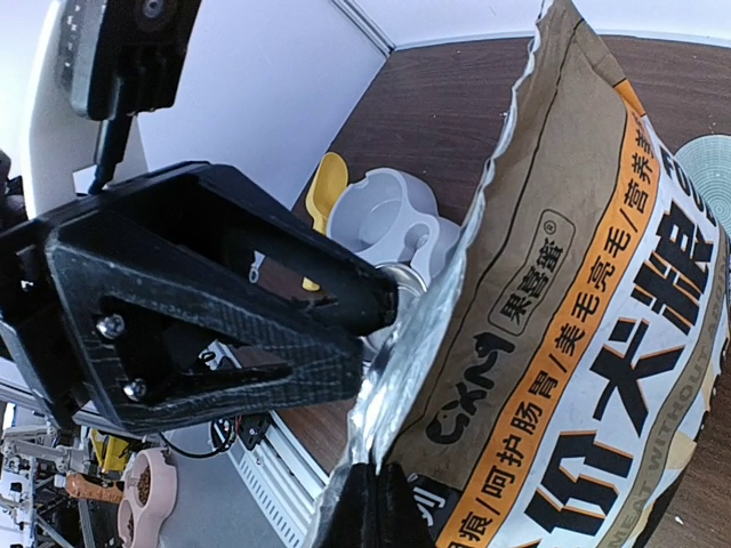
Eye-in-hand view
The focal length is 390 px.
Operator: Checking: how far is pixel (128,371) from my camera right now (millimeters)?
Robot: 87 mm
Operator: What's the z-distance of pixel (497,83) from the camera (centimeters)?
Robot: 51.5 cm
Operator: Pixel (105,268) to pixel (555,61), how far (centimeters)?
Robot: 13.7 cm
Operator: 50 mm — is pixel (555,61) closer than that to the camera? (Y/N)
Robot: N
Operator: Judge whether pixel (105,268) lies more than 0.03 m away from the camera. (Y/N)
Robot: Y
